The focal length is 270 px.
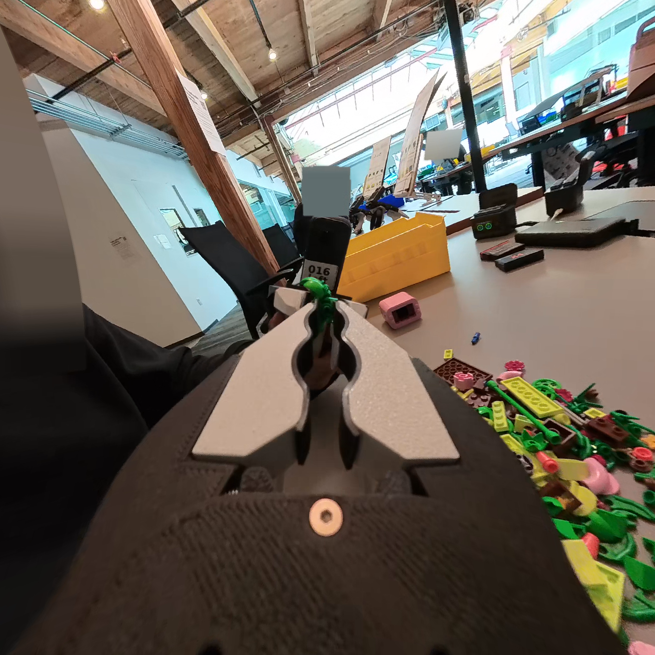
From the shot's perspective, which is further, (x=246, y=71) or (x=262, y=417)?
(x=246, y=71)

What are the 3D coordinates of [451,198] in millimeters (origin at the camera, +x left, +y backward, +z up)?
(-562, -1245, 586)

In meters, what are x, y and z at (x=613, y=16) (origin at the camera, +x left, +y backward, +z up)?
(-4.219, -4.053, 4.591)

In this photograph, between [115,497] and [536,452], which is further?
[536,452]

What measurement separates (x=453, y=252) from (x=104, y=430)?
661mm

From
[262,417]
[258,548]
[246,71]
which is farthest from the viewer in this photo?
[246,71]

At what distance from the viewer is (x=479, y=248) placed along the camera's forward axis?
56.8 centimetres

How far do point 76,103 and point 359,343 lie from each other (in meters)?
5.197

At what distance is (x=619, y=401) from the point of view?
189mm

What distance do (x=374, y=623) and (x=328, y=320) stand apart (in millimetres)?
111

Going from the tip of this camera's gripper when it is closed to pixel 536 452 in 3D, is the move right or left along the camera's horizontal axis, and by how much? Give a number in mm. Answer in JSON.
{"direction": "right", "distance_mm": 126}

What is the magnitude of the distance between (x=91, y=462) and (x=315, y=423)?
0.691 ft

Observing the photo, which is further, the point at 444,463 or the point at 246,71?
the point at 246,71

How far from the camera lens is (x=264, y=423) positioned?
71mm

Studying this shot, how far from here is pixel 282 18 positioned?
3.836 metres

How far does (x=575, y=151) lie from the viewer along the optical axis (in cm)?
266.9

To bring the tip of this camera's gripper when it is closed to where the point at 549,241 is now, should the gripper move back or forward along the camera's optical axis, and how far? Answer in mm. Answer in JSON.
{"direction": "forward", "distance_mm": 285}

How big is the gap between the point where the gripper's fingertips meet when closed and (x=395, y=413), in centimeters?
8.9

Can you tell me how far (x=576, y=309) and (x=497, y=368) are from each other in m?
0.119

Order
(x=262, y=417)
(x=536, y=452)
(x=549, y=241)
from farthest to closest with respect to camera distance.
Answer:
(x=549, y=241) > (x=536, y=452) > (x=262, y=417)

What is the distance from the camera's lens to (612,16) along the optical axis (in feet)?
13.334

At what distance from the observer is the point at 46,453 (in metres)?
0.229

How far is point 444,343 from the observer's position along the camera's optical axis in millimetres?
330

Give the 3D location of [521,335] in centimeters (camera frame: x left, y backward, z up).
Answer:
(-20.3, -28.7, -0.8)

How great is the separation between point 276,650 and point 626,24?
733.7 cm

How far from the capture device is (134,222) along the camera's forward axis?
12.040 ft

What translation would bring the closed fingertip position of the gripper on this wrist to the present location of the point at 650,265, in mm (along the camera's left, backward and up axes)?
(-356, -150, 54)
